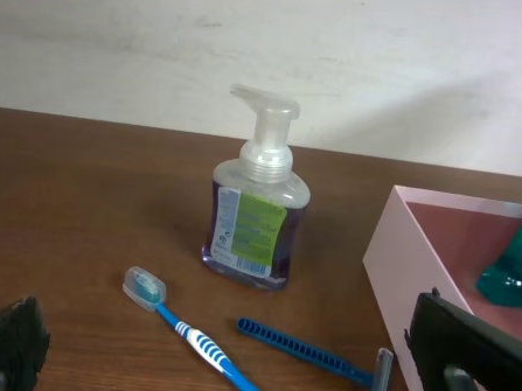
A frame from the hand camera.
To start with the rightmost of the two items in the image, which should the arm pick up, the blue-and-white toothbrush at column 143, row 285 or the bottle at column 259, row 191?

the bottle

Starting your eye at the blue-and-white toothbrush at column 143, row 285 in the image and moving it to the bottle at column 259, row 191, does your gaze move right or left?

right

Scanning the photo bottom row first and moving up, which gets encountered later, the bottle at column 259, row 191 or the blue-and-white toothbrush at column 143, row 285?

the bottle

